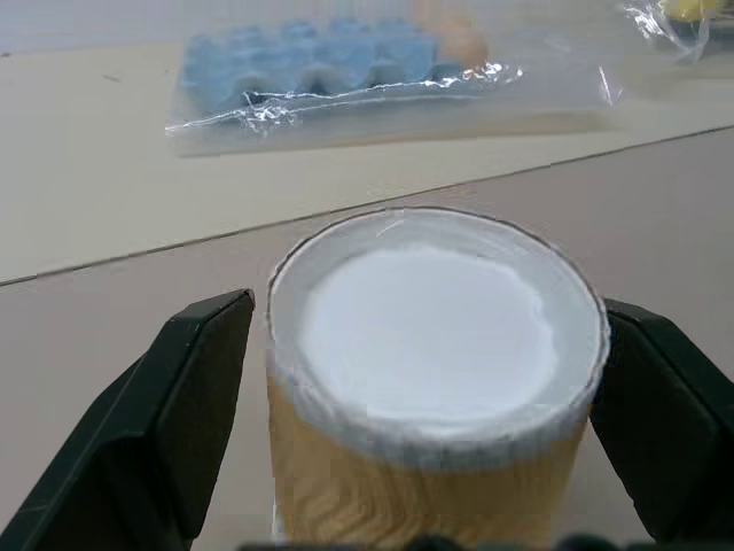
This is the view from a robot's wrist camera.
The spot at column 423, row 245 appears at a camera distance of 9 cm.
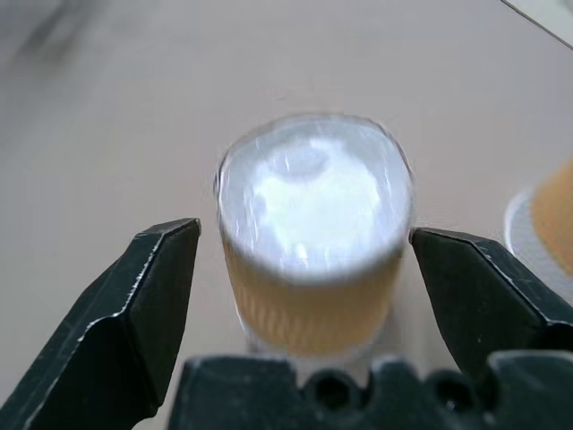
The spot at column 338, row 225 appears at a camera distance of 9 cm.
